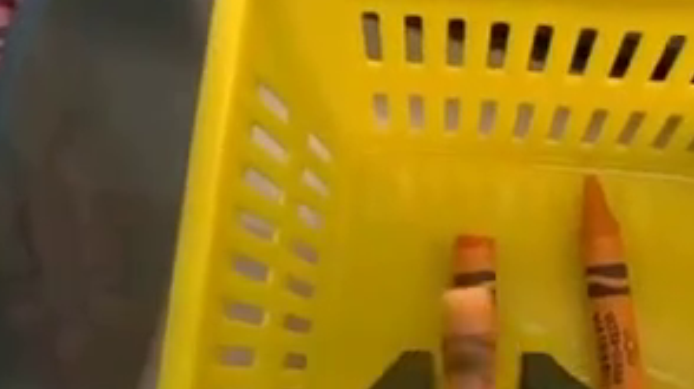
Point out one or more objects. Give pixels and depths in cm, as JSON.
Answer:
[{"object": "orange crayon", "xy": [470, 357], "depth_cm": 12.7}]

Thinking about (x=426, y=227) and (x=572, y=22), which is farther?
(x=426, y=227)

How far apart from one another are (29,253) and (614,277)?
104 mm

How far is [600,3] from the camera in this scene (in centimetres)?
11.7

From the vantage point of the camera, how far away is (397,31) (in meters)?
0.129

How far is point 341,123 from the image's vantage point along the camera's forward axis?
0.513ft

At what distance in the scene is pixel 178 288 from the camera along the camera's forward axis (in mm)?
109

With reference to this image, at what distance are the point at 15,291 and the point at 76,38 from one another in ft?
0.113

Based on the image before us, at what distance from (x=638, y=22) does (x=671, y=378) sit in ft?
0.237

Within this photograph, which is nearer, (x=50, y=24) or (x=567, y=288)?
(x=50, y=24)

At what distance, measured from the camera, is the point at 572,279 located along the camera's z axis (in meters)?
0.154

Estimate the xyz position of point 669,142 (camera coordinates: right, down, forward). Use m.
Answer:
(0.064, -0.010, 0.149)

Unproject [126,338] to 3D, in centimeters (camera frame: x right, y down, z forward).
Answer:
(-4.2, 2.8, 15.0)

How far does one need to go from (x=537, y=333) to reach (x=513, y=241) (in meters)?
0.020

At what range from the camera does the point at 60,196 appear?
0.367 feet

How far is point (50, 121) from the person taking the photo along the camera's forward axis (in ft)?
0.342

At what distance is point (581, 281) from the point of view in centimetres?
15.3

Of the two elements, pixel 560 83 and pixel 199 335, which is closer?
pixel 199 335
